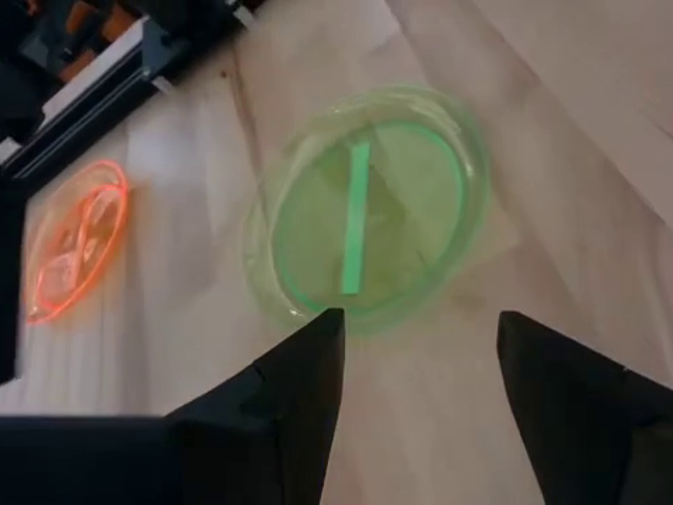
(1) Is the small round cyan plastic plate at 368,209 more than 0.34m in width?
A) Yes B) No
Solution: B
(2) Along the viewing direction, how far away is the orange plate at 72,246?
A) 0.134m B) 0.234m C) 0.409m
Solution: C
